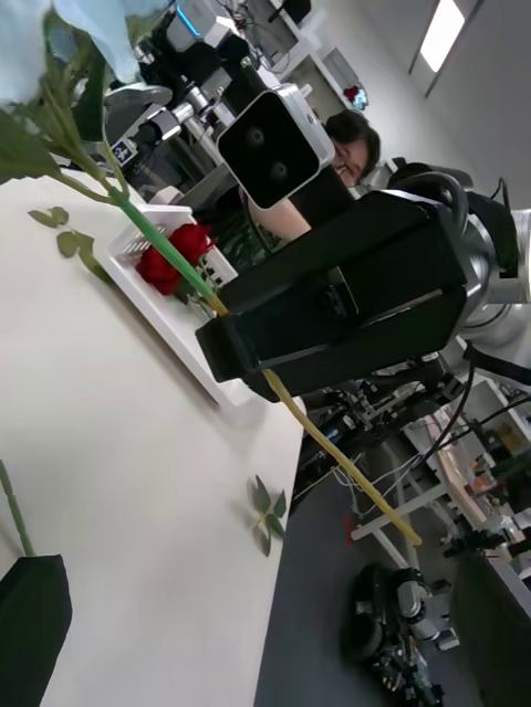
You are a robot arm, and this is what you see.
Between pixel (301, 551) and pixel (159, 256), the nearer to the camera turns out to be pixel (159, 256).
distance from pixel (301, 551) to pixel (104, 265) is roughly 6 feet
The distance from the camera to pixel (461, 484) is 9 feet.
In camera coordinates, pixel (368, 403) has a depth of 4 feet.
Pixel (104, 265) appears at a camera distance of 2 feet.
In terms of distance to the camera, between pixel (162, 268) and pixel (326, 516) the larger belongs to pixel (326, 516).
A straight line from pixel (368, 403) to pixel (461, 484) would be 6 feet long.
